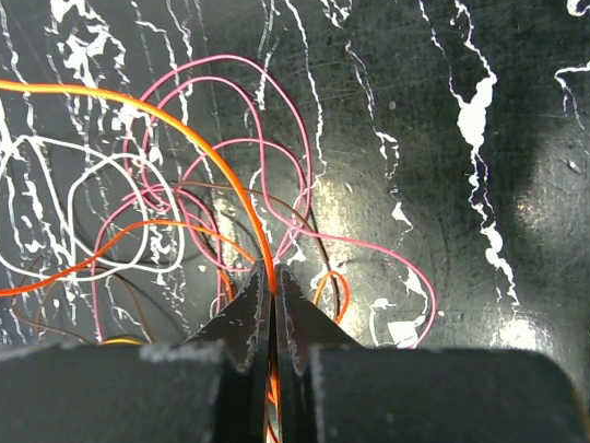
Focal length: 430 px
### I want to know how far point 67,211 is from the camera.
About 11.7 in

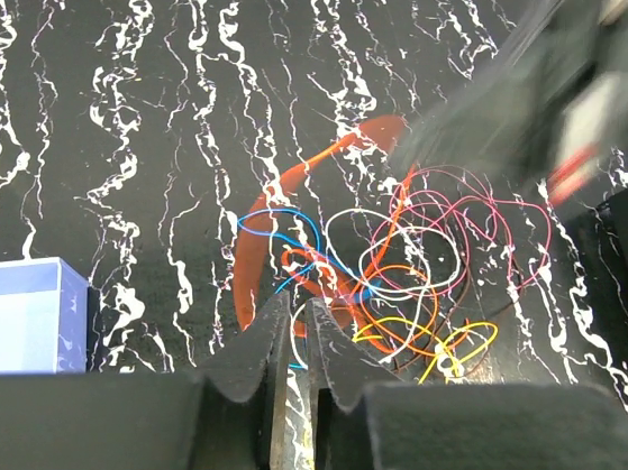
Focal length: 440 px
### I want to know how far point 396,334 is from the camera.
About 17.2 in

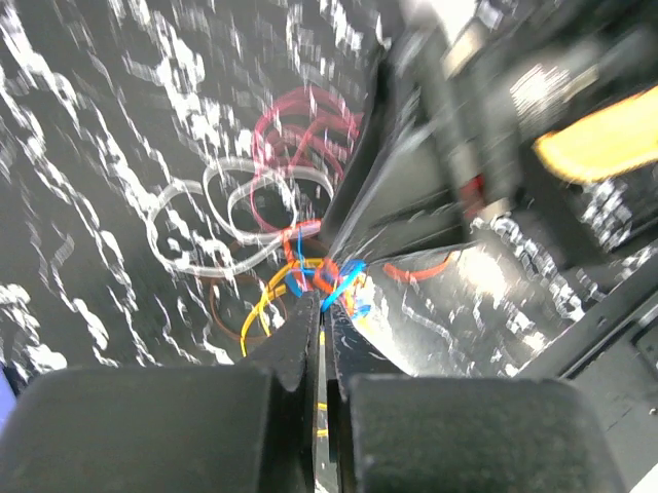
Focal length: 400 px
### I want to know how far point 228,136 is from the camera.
About 17.9 in

